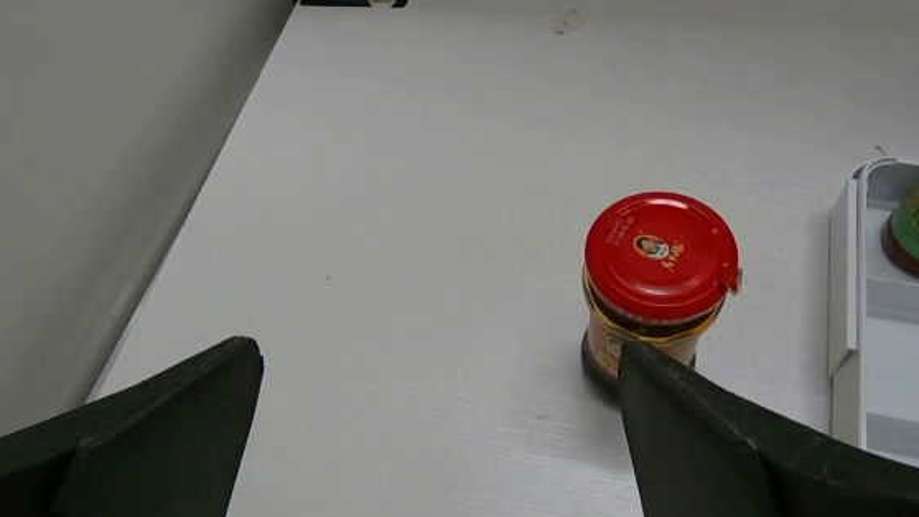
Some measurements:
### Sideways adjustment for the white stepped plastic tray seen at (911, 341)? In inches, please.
right 10.6

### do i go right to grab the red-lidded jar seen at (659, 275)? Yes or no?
yes

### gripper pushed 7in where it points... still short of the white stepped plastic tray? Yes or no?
no

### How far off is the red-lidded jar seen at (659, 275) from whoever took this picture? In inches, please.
11.0

